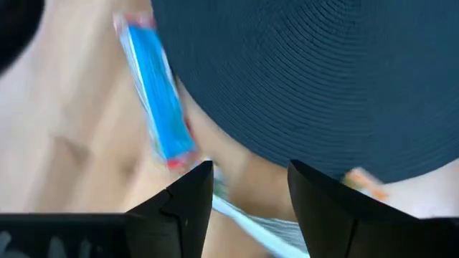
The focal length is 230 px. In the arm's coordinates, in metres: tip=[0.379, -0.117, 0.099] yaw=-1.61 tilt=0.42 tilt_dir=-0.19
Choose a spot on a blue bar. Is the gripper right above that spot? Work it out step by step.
Blue bar: pixel (155, 100)
Going straight down, the gripper lands at: (235, 159)
Gap right in the image: about -0.068 m
Gap up in the image: about 0.050 m
Image right, in the arm's axes = (cos(yaw), sin(yaw)) = (cos(-1.61), sin(-1.61)) = (-0.039, -0.999)
Image up, in the arm's axes = (-sin(yaw), cos(yaw)) = (0.999, -0.039)
Move = gap right * image right + gap up * image up = -0.068 * (-0.039, -0.999) + 0.050 * (0.999, -0.039) = (0.053, 0.066) m
Target = tip + move = (0.379, -0.117) + (0.053, 0.066) = (0.432, -0.051) m
Length of the move = sqrt(0.053^2 + 0.066^2) = 0.085 m
Lined up (within 0.02 m)? 0.085 >= 0.02, so no
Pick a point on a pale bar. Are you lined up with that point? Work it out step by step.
Pale bar: pixel (247, 223)
Going straight down, the gripper lands at: (235, 159)
Gap right in the image: about 0.010 m
Gap up in the image: about -0.057 m
Image right, in the arm's axes = (cos(yaw), sin(yaw)) = (cos(-1.61), sin(-1.61)) = (-0.039, -0.999)
Image up, in the arm's axes = (-sin(yaw), cos(yaw)) = (0.999, -0.039)
Move = gap right * image right + gap up * image up = 0.010 * (-0.039, -0.999) + (-0.057) * (0.999, -0.039) = (-0.057, -0.008) m
Target = tip + move = (0.379, -0.117) + (-0.057, -0.008) = (0.322, -0.125) m
Length of the move = sqrt((-0.057)^2 + (-0.008)^2) = 0.058 m
Lined up (within 0.02 m)? 0.058 >= 0.02, so no
